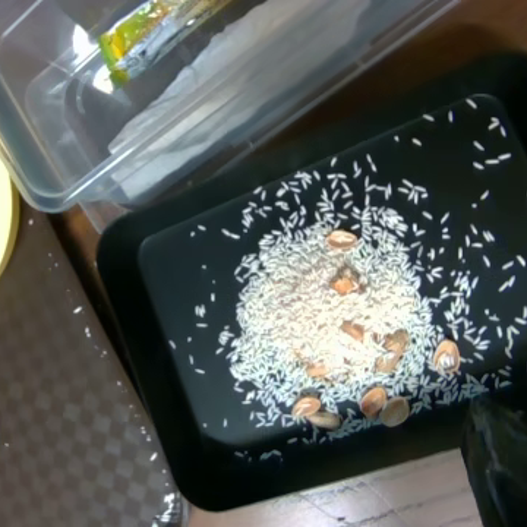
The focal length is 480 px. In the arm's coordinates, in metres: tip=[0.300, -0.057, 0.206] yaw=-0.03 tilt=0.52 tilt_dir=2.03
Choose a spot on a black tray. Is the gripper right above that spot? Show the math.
Black tray: at (150, 256)
Spot straight below the gripper: (310, 327)
Error right in the picture ~ -0.109 m
Error up in the picture ~ 0.044 m
Picture right, in the arm's axes = (cos(yaw), sin(yaw)) = (cos(-0.03), sin(-0.03)) = (1.000, -0.030)
Picture up, in the arm's axes = (-sin(yaw), cos(yaw)) = (0.030, 1.000)
Move = error right * picture right + error up * picture up = -0.109 * (1.000, -0.030) + 0.044 * (0.030, 1.000) = (-0.108, 0.047) m
New position = tip + move = (0.300, -0.057) + (-0.108, 0.047) = (0.192, -0.010) m
Distance to move = sqrt((-0.108)**2 + 0.047**2) = 0.118 m
Lined up (within 0.02 m)? 0.118 >= 0.02, so no
